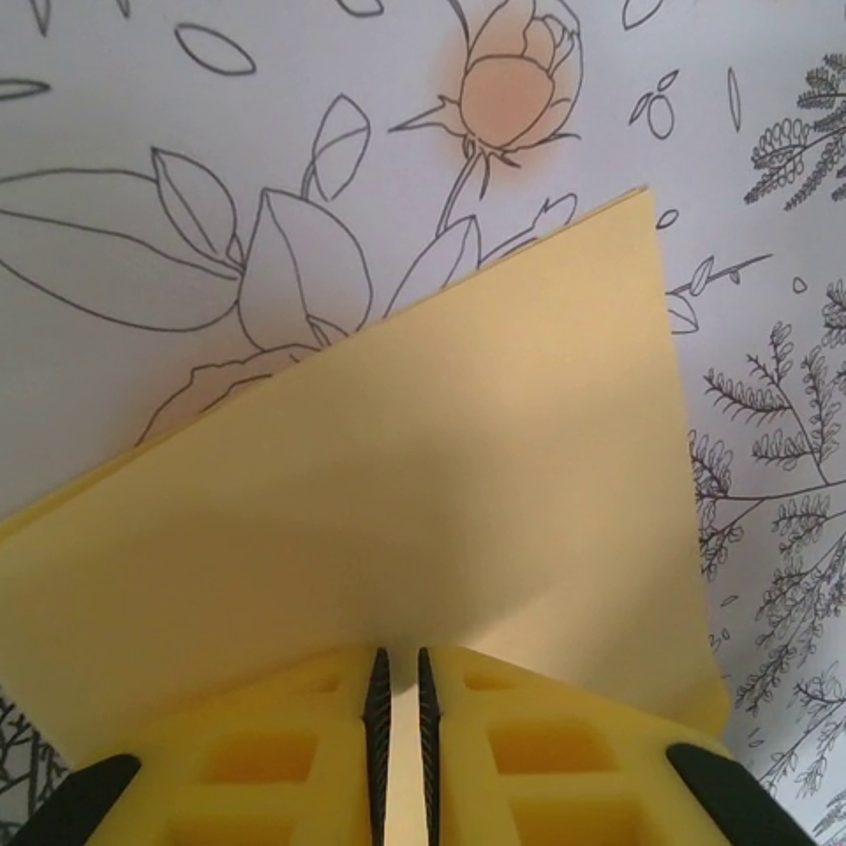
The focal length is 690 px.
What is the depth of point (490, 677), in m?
0.080
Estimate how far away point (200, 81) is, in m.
0.063
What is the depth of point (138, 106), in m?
0.061
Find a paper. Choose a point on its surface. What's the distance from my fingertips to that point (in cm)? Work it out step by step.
Where the fingertips would meet: pixel (403, 675), depth ~ 9.4 cm
Paper: pixel (467, 474), depth ~ 9.1 cm
Forward = object depth - fingertip depth = 9.1 - 9.4 = -0.3 cm
Right of the fingertips ~ 0.8 cm
Down from the fingertips ~ -2.8 cm
Straight-line distance = sqrt(forward**2 + right**2 + down**2) = sqrt((-0.3)**2 + 0.8**2 + (-2.8)**2) = 2.9 cm
